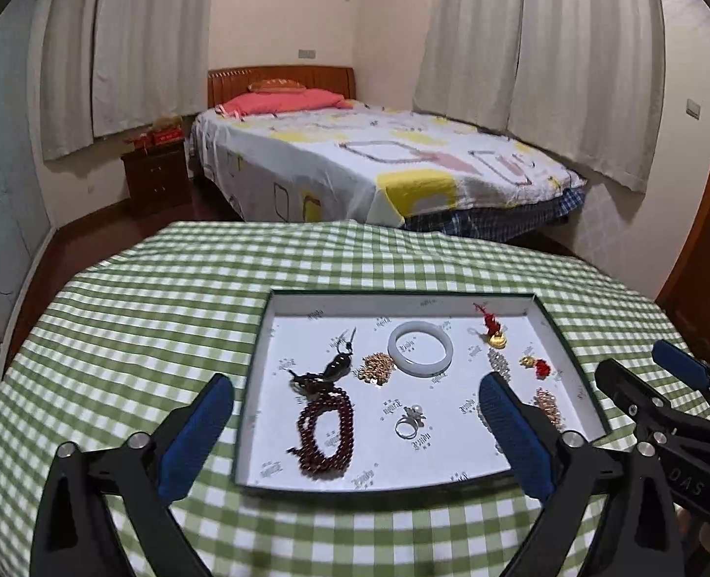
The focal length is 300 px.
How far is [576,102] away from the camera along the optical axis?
3.314 feet

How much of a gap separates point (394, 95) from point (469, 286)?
7.876ft

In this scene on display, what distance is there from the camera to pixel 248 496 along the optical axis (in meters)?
0.180

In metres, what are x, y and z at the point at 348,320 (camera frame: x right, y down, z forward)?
(-0.007, 0.036, 0.338)

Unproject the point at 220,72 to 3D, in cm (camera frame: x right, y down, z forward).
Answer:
(-103.2, -166.1, 170.7)

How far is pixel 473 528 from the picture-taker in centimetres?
16.4

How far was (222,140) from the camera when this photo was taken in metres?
1.266

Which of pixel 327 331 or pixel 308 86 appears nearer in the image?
pixel 327 331

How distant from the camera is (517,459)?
0.243ft

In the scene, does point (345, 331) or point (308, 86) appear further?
point (308, 86)

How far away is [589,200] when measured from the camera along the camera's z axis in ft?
4.115

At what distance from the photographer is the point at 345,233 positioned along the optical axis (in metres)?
0.513

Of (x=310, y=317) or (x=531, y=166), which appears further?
(x=531, y=166)

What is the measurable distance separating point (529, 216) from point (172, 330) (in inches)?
45.47

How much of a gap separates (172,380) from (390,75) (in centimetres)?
269.9

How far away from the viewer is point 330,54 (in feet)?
7.147

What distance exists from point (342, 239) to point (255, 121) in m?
1.255
